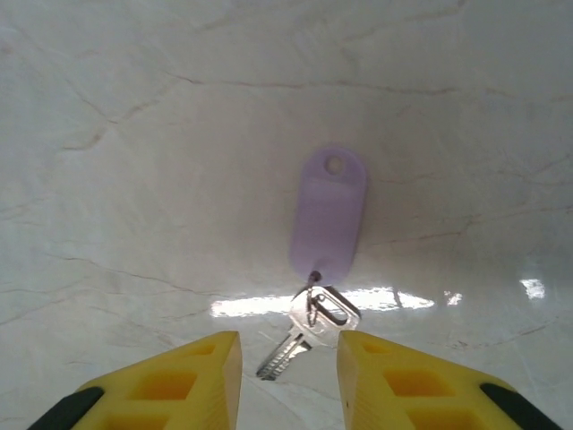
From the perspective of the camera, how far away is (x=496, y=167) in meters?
0.101

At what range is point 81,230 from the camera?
15.7 cm

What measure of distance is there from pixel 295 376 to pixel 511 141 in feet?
0.366

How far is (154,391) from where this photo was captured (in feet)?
0.235

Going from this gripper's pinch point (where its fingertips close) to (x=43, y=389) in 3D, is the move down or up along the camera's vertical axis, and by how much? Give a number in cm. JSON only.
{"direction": "down", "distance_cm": 6.2}

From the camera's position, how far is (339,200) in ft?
0.381

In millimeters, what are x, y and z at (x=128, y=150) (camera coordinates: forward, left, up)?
(138, 61, 26)

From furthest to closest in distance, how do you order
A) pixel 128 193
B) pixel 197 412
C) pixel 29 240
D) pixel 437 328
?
pixel 29 240, pixel 128 193, pixel 437 328, pixel 197 412

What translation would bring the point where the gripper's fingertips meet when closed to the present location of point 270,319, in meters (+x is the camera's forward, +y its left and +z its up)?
(0.044, 0.006, -0.005)

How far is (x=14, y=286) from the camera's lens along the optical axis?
7.13 inches

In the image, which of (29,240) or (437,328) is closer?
(437,328)

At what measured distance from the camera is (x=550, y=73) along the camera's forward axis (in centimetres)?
9.1

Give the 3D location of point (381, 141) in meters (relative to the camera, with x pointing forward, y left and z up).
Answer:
(0.108, -0.031, 0.023)

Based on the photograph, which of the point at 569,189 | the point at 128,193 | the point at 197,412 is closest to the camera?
the point at 197,412

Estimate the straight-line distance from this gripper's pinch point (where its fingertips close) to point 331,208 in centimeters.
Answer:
4.7

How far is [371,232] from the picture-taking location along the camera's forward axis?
117mm

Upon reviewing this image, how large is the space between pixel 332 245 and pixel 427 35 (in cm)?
6.9

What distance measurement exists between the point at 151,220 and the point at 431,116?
0.361 ft

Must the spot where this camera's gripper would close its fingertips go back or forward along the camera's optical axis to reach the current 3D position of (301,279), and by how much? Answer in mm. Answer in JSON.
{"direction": "forward", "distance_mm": 36}

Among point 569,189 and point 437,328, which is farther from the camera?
point 437,328

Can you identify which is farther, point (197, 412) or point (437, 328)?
point (437, 328)

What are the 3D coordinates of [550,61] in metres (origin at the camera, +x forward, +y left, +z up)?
(0.091, -0.070, 0.040)

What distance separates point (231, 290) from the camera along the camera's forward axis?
0.140 meters

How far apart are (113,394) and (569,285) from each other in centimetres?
12.2

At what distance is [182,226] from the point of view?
13.9cm

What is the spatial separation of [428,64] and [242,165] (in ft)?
0.218
